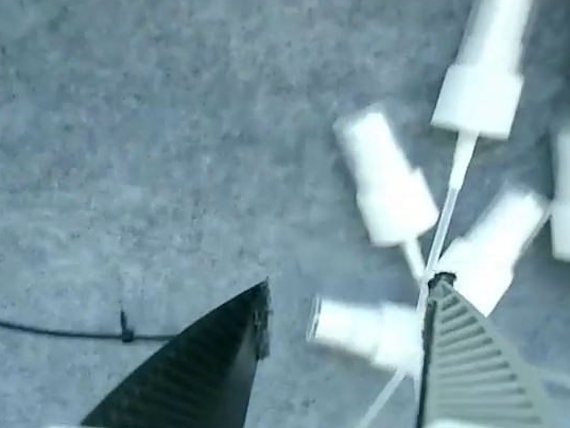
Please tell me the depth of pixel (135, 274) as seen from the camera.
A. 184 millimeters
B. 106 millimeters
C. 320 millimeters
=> A
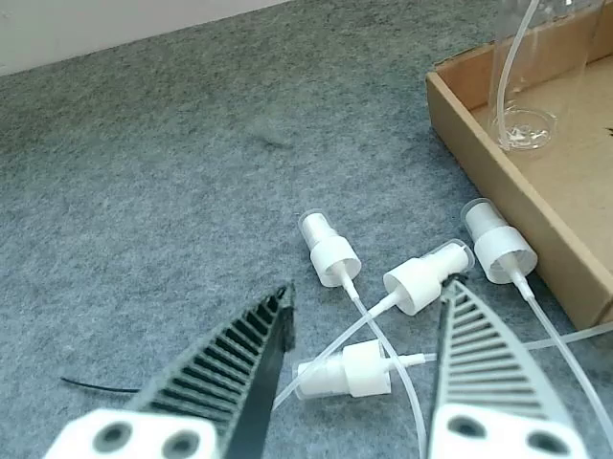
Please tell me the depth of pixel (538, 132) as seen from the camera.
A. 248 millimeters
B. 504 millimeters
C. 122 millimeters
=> A
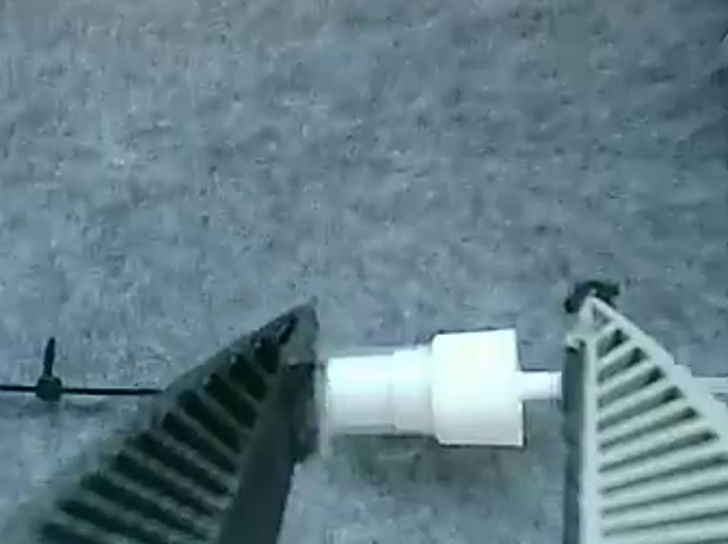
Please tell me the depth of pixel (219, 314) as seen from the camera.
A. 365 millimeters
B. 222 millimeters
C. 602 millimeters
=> B
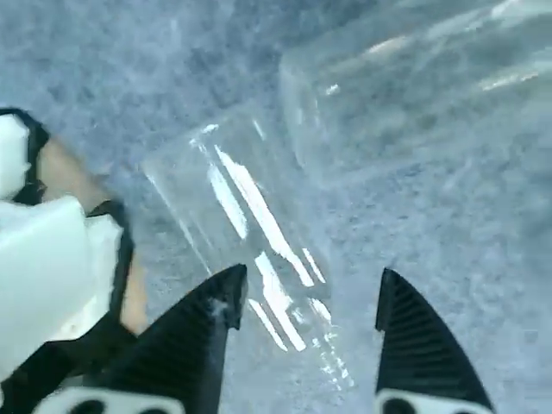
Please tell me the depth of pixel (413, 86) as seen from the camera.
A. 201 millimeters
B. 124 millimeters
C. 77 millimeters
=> B
